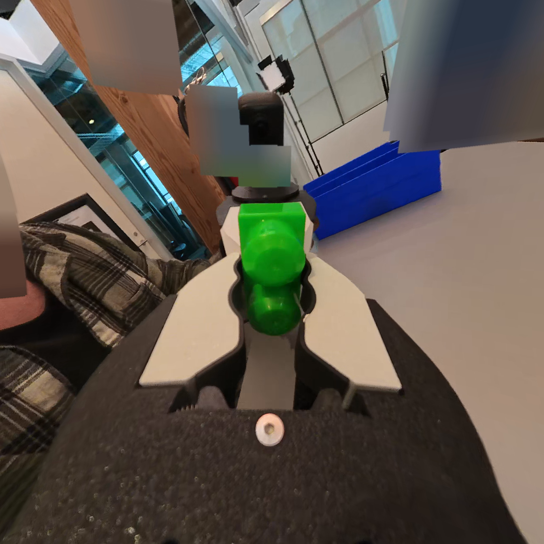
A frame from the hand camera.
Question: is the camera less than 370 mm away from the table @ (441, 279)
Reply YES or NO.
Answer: YES.

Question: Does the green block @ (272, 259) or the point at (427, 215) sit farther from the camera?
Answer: The point at (427, 215).

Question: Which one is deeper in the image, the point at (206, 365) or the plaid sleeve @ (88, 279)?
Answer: The plaid sleeve @ (88, 279).

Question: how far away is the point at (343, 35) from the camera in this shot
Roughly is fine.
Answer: Approximately 3762 mm.

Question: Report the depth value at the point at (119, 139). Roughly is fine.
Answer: Approximately 3608 mm.

